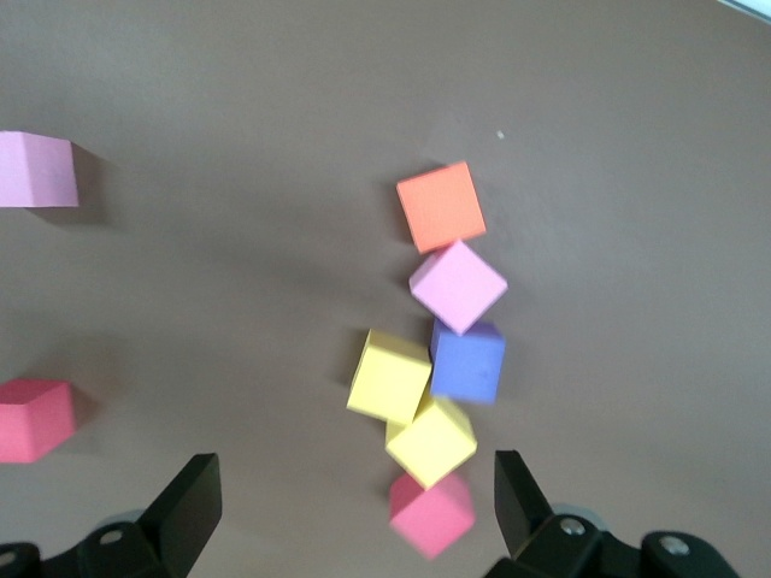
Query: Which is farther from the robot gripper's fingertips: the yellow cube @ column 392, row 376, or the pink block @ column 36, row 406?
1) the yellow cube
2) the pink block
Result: 2)
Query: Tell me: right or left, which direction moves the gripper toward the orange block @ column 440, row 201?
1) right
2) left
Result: 1)
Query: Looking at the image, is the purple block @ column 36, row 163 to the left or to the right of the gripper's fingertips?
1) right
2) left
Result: 2)
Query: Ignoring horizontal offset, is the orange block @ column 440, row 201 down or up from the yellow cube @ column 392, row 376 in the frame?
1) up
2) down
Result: 1)
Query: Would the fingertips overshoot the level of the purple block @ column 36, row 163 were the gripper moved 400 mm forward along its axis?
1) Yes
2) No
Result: 1)
